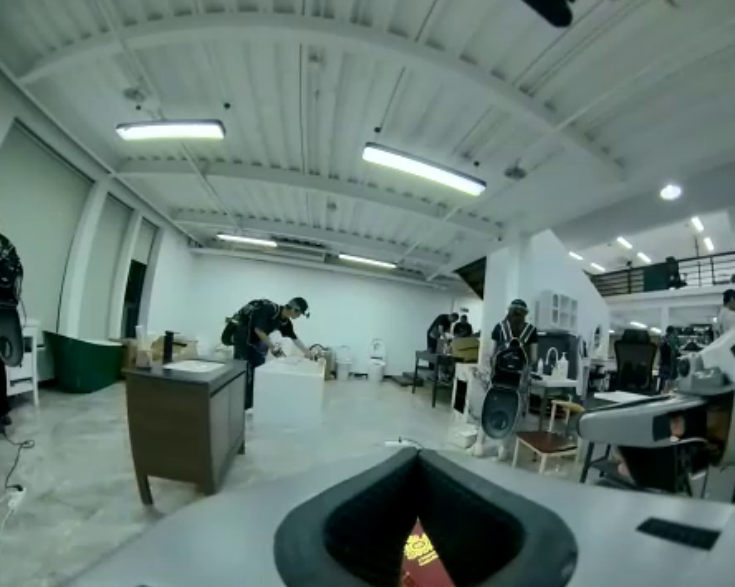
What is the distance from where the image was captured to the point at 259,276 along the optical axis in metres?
5.24

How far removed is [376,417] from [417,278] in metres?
3.13

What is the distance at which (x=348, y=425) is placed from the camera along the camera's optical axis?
2.56 meters

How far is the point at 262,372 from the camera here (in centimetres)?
245.9

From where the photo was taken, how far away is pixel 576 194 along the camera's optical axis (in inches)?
76.62

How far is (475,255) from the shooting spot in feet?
13.05

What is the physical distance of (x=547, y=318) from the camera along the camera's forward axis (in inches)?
132.70

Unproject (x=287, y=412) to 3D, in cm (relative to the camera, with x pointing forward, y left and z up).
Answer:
(242.8, 87.9, -122.4)

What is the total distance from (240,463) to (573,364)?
3.22 m

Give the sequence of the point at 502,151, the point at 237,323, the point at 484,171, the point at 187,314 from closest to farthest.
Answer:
the point at 502,151
the point at 484,171
the point at 237,323
the point at 187,314

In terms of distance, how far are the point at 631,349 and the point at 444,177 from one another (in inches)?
108.44

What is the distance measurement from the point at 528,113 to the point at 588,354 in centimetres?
458.8

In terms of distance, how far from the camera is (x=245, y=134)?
237.6 cm

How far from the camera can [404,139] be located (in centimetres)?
221.6

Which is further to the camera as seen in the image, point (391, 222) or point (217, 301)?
point (217, 301)

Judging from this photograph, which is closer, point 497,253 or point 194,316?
point 497,253

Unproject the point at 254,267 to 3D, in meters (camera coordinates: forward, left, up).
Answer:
(5.245, 2.404, 0.591)
